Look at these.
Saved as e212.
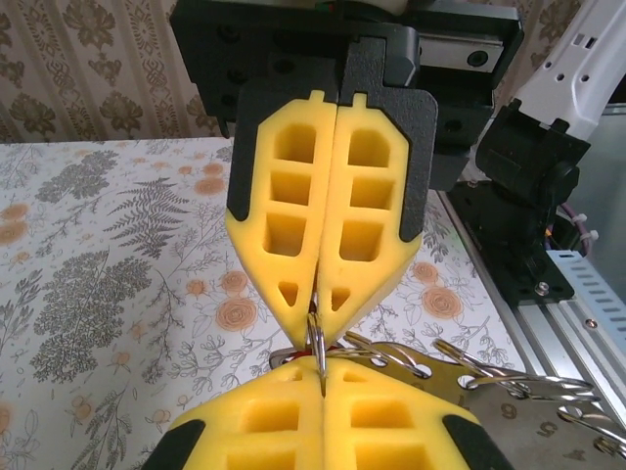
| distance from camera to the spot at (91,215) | 47 cm |
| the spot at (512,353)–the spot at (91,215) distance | 49 cm |
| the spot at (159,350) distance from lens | 34 cm |
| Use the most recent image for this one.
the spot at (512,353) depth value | 34 cm |
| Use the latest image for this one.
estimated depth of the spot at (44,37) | 55 cm |
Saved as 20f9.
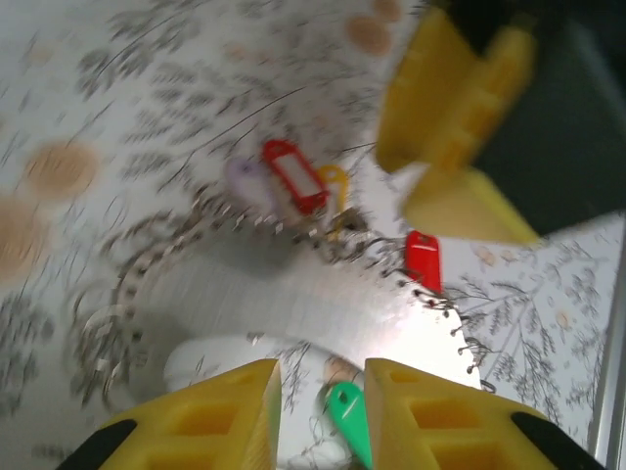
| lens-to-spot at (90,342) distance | 15 cm |
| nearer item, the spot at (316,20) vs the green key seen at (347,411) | the green key seen at (347,411) |
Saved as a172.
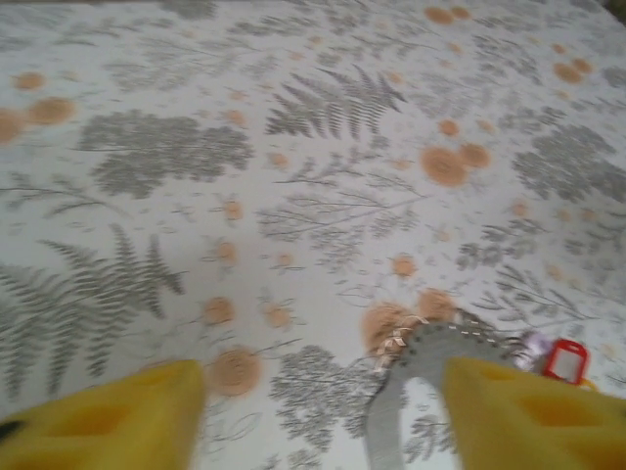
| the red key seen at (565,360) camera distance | 27 cm |
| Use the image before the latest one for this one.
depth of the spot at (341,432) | 18 cm |
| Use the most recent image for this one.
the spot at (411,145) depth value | 36 cm |
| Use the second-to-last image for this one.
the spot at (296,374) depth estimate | 18 cm |
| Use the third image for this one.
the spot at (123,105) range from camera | 32 cm |
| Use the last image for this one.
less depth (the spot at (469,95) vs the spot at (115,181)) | the spot at (115,181) |
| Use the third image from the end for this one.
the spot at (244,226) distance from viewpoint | 10 cm |
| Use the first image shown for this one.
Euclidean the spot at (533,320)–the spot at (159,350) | 35 cm |
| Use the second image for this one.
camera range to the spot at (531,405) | 22 cm |
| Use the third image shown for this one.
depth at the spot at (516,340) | 28 cm |
